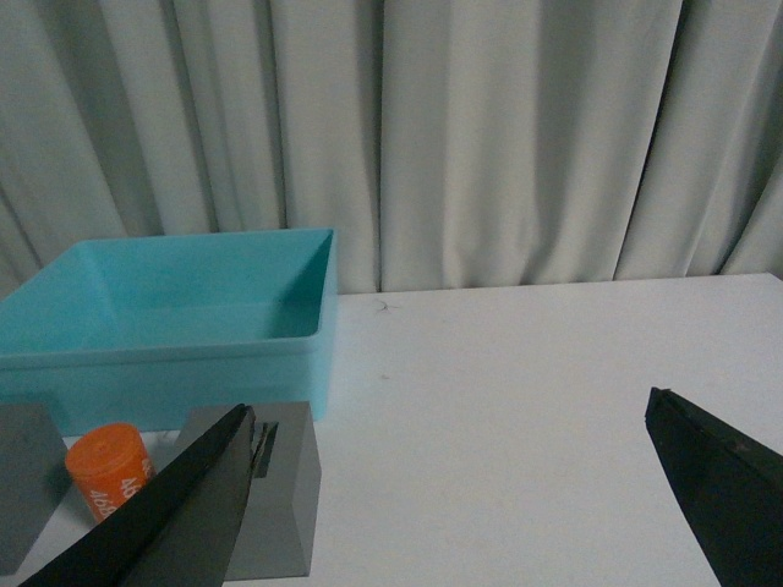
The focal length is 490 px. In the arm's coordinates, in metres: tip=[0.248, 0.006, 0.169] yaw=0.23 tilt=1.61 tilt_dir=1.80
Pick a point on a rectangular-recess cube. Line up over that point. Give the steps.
Rectangular-recess cube: pixel (279, 495)
Spot straight below the gripper: below the image
Offset right in the image ≈ -0.083 m
Offset up in the image ≈ 0.128 m
Image right, in the arm's axes = (cos(yaw), sin(yaw)) = (cos(0.23), sin(0.23)) = (0.974, 0.228)
Image up, in the arm's axes = (-sin(yaw), cos(yaw)) = (-0.228, 0.974)
Move = offset right × image right + offset up × image up = -0.083 × (0.974, 0.228) + 0.128 × (-0.228, 0.974) = (-0.110, 0.106) m
Goal = tip + move = (0.248, 0.006) + (-0.110, 0.106) = (0.138, 0.112) m
Length of the move = √((-0.110)² + 0.106²) = 0.153 m
Lined up to begin with (within 0.02 m)? 0.153 ≥ 0.02, so no
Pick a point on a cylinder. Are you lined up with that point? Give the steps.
Cylinder: pixel (108, 483)
Spot straight below the gripper: below the image
Offset right in the image ≈ -0.205 m
Offset up in the image ≈ 0.150 m
Image right, in the arm's axes = (cos(yaw), sin(yaw)) = (cos(0.23), sin(0.23)) = (0.974, 0.228)
Image up, in the arm's axes = (-sin(yaw), cos(yaw)) = (-0.228, 0.974)
Move = offset right × image right + offset up × image up = -0.205 × (0.974, 0.228) + 0.150 × (-0.228, 0.974) = (-0.234, 0.099) m
Goal = tip + move = (0.248, 0.006) + (-0.234, 0.099) = (0.014, 0.105) m
Length of the move = √((-0.234)² + 0.099²) = 0.254 m
Lined up (within 0.02 m)? 0.254 ≥ 0.02, so no
